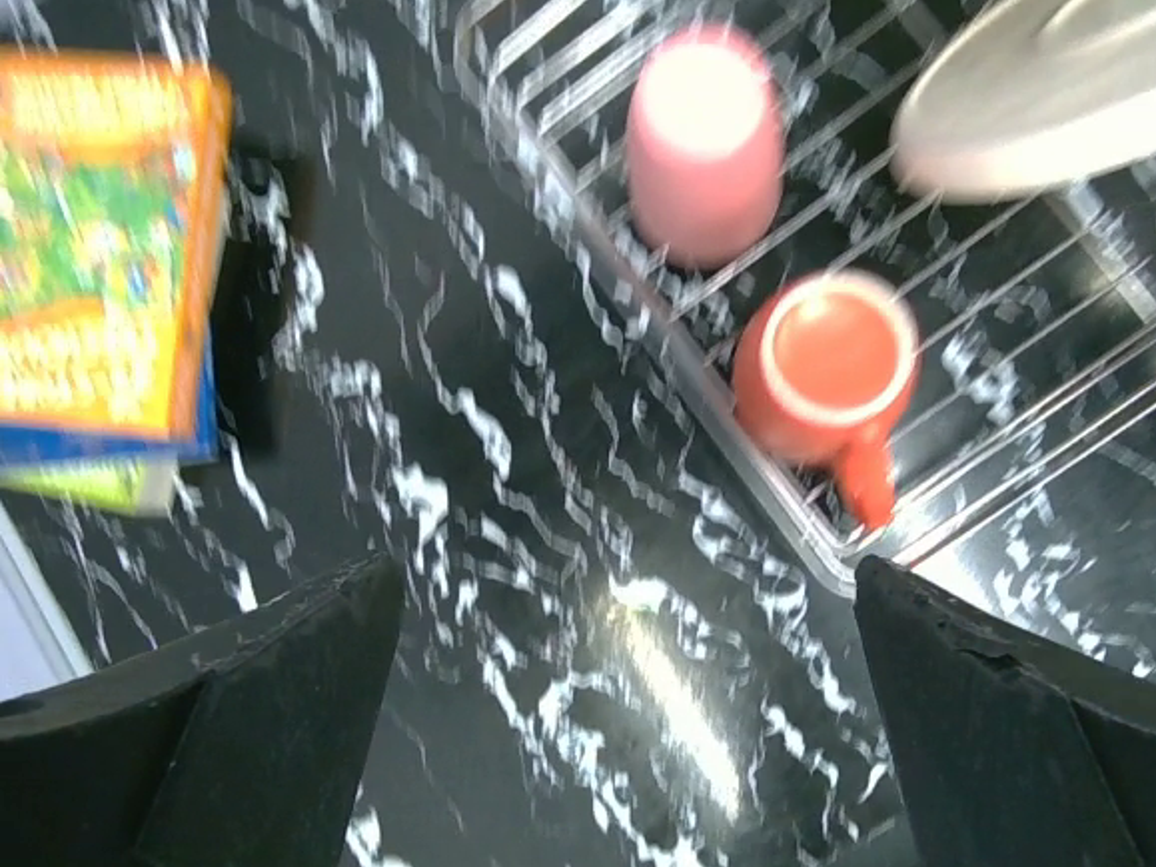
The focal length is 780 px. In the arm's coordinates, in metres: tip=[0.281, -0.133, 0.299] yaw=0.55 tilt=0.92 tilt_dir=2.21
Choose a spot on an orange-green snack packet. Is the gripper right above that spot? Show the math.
Orange-green snack packet: pixel (100, 240)
Going straight down, the gripper lands at: (696, 528)
Error right in the image ≈ -0.322 m
Error up in the image ≈ 0.150 m
Image right, in the arm's axes = (cos(yaw), sin(yaw)) = (cos(0.55), sin(0.55)) = (0.853, 0.523)
Image up, in the arm's axes = (-sin(yaw), cos(yaw)) = (-0.523, 0.853)
Move = error right * image right + error up * image up = -0.322 * (0.853, 0.523) + 0.150 * (-0.523, 0.853) = (-0.353, -0.040) m
Target = tip + move = (0.281, -0.133) + (-0.353, -0.040) = (-0.072, -0.173) m
Distance to move = sqrt((-0.353)^2 + (-0.040)^2) = 0.355 m
Lined up (within 0.02 m)? 0.355 >= 0.02, so no
